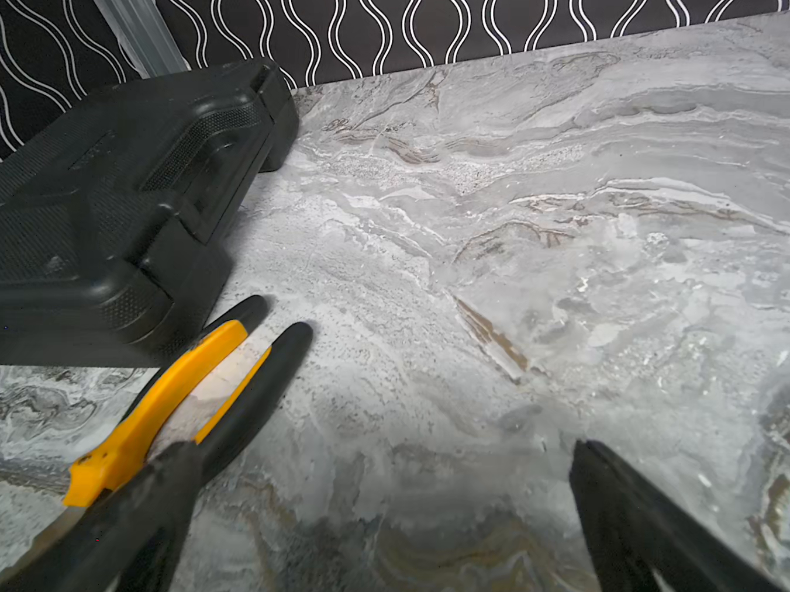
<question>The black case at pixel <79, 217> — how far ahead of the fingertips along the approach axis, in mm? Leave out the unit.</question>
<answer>136</answer>
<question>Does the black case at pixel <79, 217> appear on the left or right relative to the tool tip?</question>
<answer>left</answer>
